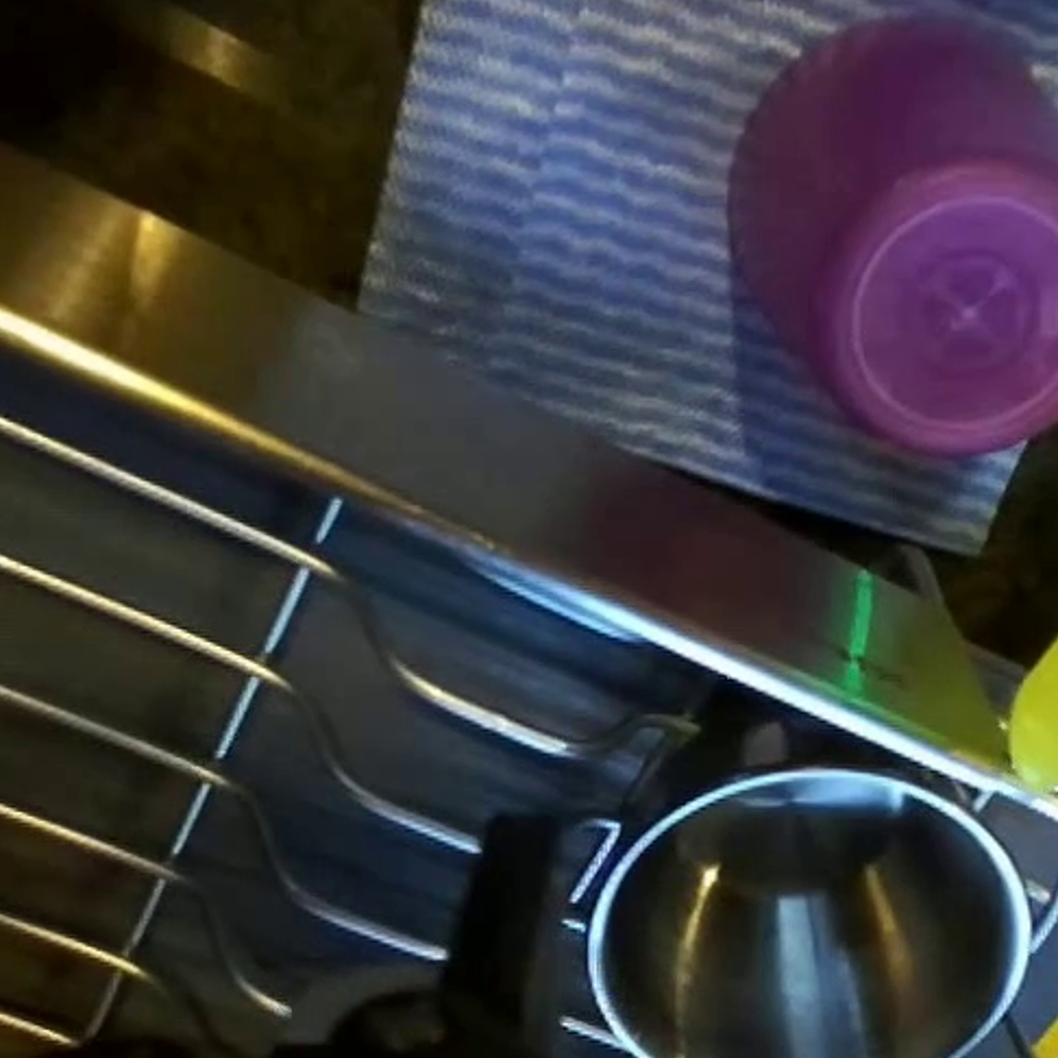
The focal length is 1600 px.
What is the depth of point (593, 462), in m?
0.312
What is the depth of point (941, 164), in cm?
27.4
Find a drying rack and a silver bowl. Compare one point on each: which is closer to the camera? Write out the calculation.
Drying rack: pixel (194, 327), depth ~ 27.1 cm
Silver bowl: pixel (808, 958), depth ~ 35.3 cm
Comparison: 27.1 < 35.3
Closer to the camera: drying rack
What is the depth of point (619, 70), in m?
0.336
